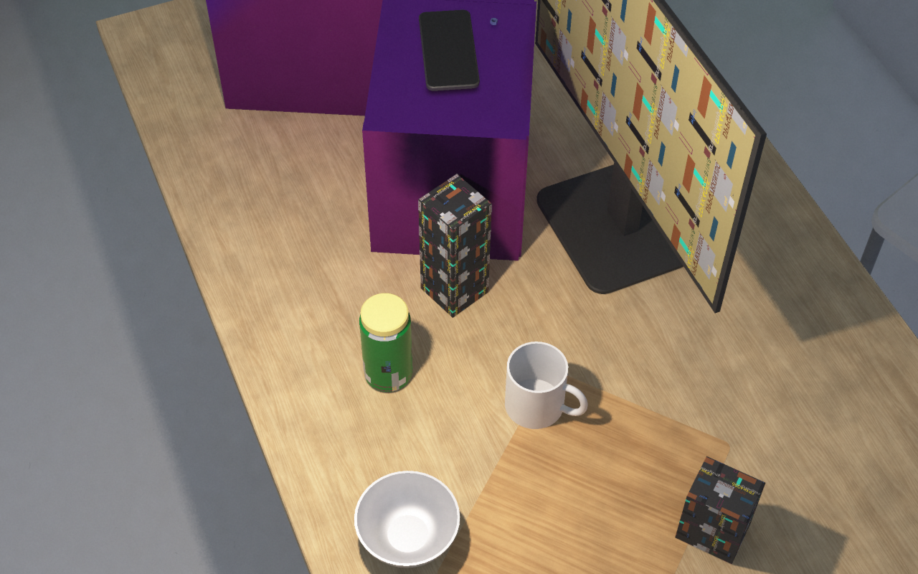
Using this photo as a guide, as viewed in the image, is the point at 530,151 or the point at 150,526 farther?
the point at 150,526

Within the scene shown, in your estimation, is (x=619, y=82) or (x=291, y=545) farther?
(x=291, y=545)

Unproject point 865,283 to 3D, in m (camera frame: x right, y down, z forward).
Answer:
(0.606, -0.005, 2.097)

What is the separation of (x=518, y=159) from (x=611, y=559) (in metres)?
0.553

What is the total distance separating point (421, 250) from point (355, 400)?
233 millimetres

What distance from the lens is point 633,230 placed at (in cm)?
213.5

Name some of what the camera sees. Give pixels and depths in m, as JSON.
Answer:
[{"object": "box", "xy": [719, 509], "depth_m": 1.740}, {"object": "monitor", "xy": [652, 146], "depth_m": 1.901}]

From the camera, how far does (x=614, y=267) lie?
2.099 metres

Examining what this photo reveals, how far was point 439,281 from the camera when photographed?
6.620 feet

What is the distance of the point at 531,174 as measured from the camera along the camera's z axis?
222.2 cm

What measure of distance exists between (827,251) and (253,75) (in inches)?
36.82

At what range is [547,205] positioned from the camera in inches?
85.49

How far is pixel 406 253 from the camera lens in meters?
2.125

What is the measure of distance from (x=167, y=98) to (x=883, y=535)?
4.287 ft

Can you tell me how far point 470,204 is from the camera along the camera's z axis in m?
1.917

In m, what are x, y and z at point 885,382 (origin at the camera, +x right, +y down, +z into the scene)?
(0.604, 0.136, 1.992)

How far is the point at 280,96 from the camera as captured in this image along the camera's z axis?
2.269 m
